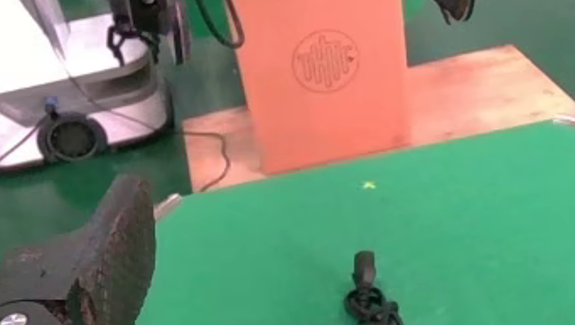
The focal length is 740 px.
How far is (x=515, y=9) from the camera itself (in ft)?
6.65

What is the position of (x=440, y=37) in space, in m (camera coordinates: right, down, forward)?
(0.417, -0.337, 1.962)

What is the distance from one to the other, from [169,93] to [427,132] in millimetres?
890

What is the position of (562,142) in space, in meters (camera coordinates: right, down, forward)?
(0.319, -0.024, 0.830)

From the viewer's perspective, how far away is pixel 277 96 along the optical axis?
1588 millimetres

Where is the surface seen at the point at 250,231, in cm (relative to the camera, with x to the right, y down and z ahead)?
(-3.7, 7.2, 77.3)

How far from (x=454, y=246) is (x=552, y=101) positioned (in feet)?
3.78

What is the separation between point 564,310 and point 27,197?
1.67 meters

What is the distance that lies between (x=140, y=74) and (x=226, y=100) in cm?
26.1

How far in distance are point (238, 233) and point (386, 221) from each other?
15.5 centimetres

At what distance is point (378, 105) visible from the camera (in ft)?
5.28

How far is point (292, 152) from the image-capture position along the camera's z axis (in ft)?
5.50

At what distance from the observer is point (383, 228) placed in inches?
29.82

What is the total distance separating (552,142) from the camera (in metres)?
0.83

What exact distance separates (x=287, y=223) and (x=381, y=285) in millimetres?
139

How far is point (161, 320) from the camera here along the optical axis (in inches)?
26.77

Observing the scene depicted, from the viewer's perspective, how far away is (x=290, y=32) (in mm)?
1499

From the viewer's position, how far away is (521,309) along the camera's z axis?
64.0 cm
